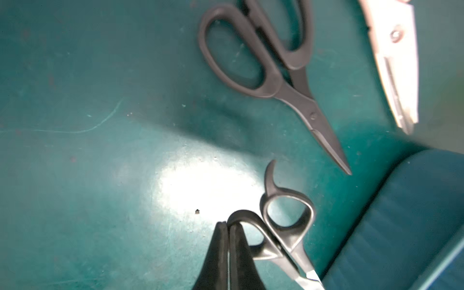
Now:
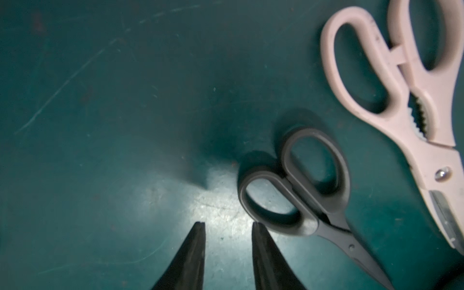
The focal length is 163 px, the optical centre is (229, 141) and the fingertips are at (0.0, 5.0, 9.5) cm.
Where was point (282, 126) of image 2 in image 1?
out of view
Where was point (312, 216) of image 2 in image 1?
[276, 70]
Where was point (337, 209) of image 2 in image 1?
[301, 64]
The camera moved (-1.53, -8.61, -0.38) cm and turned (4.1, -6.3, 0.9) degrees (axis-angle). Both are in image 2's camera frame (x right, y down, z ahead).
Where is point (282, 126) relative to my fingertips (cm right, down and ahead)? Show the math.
In image 1: out of view, so can't triangulate
Depth: about 10.5 cm
Right of the camera = (x - centre x) * depth / focal length = (282 - 229) * 10.5 / 163 = 3.4 cm
Down from the camera = (y - centre y) * depth / focal length = (126 - 141) * 10.5 / 163 = -1.0 cm
Offset = (right, down, depth) - fingertips = (3.4, -1.0, 10.5) - (0.0, 5.0, 9.5) = (3.4, -6.0, 1.0) cm
Is that point where the fingertips would close? no
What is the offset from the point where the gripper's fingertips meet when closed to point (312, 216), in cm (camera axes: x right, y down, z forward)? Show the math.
In image 1: (276, 70)
Lens distortion: small
With the camera's turn undone = (276, 70) rotated by (-4.1, 6.3, -0.9) degrees = (293, 80)
Disparity in y = 80 - 216 = -136 px
Pixels from centre = 80 - 141 = -61 px
Depth = (focal length * move down - pixels from centre * move ahead) / disparity = (163 * (-8.61) - (-61) * (-0.38)) / (-136) = (-1403.43 - 23.18) / (-136) = -1426.61 / (-136) = 10.5 cm
Right of the camera: about 5.4 cm
Down from the camera: about 4.5 cm
Offset = (right, down, depth) - fingertips = (5.4, 4.5, 10.5) - (0.0, 5.0, 9.5) = (5.4, -0.5, 1.0) cm
Is that point where the fingertips would close? no
